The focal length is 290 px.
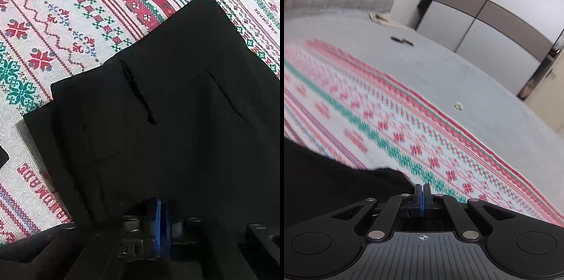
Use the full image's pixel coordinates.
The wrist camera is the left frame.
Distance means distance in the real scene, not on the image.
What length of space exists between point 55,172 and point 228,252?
0.096 m

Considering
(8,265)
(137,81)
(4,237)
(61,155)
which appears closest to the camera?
(8,265)

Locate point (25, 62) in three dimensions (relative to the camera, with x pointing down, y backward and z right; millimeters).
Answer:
(-46, -156, -69)

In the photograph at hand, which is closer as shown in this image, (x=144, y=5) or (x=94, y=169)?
(x=94, y=169)

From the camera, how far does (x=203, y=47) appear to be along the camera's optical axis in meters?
0.193

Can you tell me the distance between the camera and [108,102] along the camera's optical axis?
0.156m

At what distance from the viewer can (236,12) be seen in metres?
0.263

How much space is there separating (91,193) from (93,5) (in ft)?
0.440

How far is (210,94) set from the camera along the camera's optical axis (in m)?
0.186

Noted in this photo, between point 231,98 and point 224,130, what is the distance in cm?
2.7

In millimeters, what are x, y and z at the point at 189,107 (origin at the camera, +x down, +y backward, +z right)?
(-21, -179, 31)

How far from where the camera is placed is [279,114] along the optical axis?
21.0 cm

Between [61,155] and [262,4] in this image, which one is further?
[262,4]

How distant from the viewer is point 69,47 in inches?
6.68

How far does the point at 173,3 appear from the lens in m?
0.224

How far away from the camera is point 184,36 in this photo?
191mm
